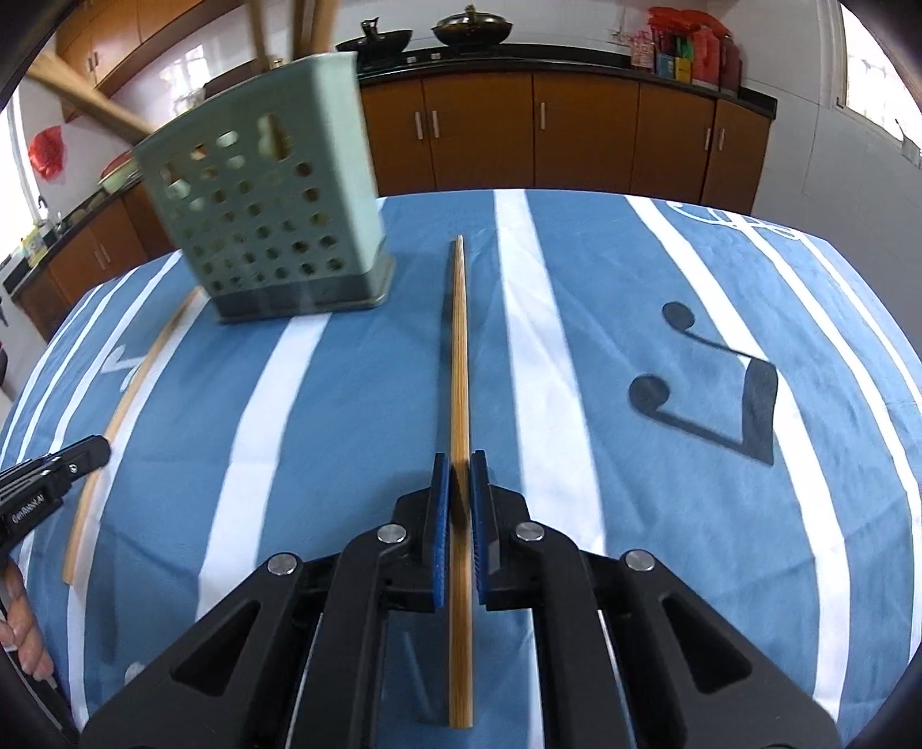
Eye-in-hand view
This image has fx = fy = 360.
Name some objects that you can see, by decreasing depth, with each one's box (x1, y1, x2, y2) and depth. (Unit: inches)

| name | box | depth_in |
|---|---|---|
| brown wooden cabinet | [361, 80, 436, 195] | 40.7 |
| brown wooden cabinet | [423, 73, 534, 190] | 40.7 |
| brown wooden cabinet | [534, 73, 638, 192] | 39.9 |
| brown wooden cabinet | [630, 84, 715, 203] | 39.0 |

